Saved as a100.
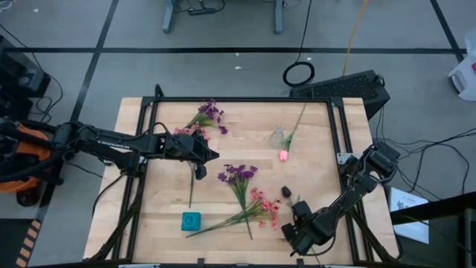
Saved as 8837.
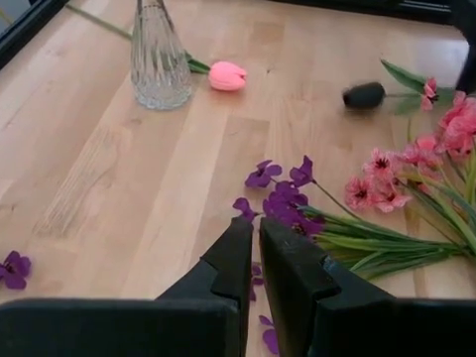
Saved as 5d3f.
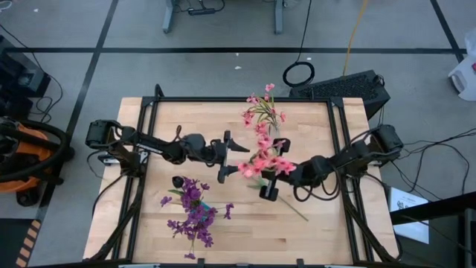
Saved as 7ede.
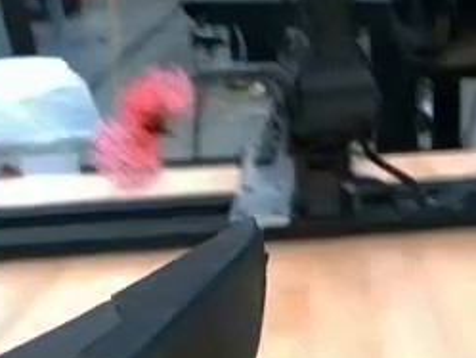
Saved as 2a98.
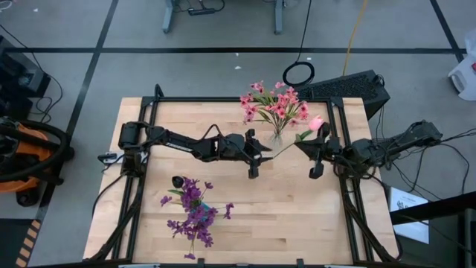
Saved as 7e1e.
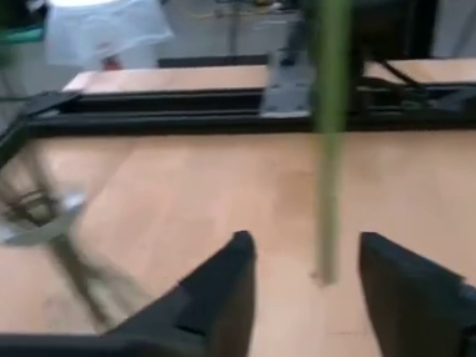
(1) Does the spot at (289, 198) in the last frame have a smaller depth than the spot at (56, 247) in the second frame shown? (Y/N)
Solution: N
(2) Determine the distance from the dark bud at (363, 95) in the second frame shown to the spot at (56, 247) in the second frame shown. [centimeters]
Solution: 34.7
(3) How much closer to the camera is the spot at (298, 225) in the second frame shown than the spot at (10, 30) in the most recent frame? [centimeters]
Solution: 328.1
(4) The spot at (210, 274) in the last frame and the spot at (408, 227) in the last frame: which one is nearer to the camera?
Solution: spot at (210, 274) in the last frame
